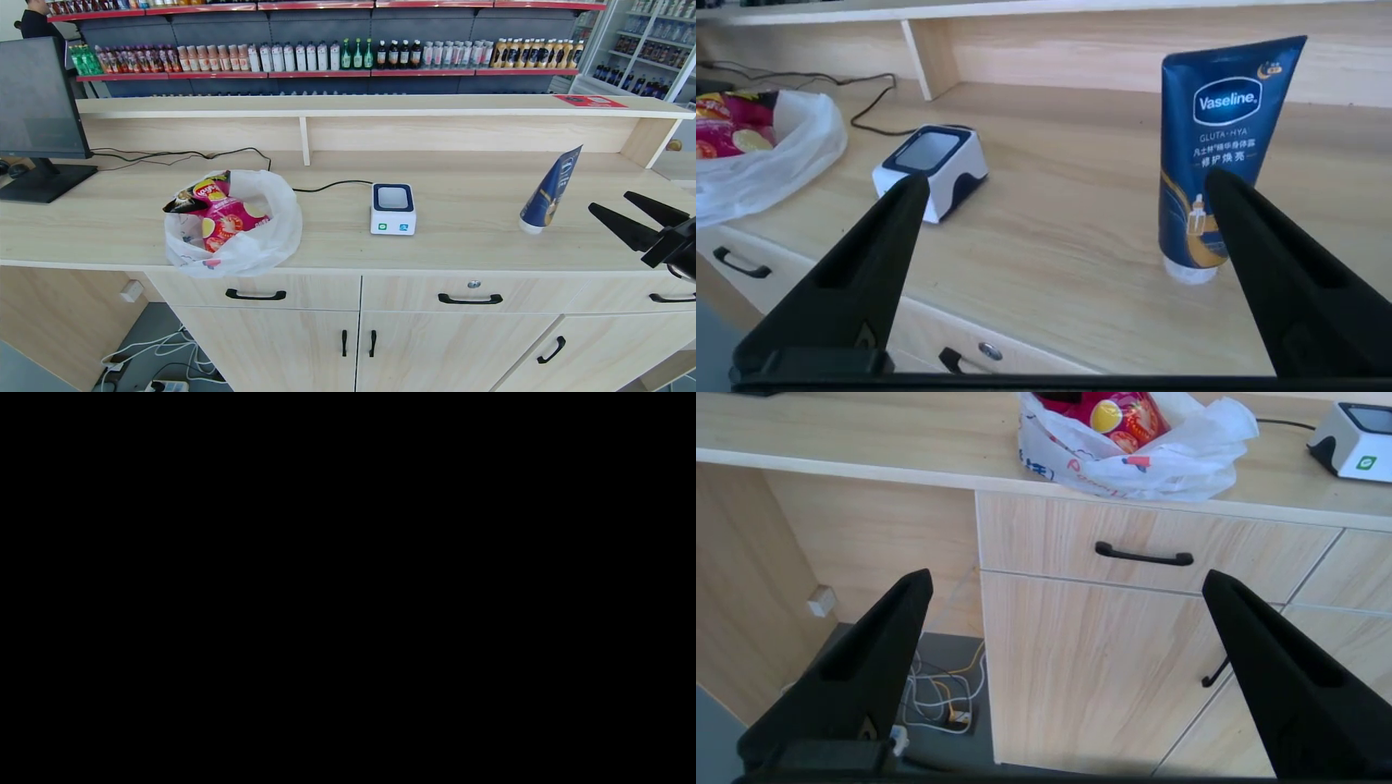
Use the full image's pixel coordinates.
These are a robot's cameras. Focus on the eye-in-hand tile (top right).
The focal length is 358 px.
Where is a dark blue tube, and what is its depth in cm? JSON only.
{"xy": [1219, 155], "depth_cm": 24.8}
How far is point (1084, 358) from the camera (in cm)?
28.3
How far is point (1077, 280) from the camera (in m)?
0.34
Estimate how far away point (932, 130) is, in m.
0.48
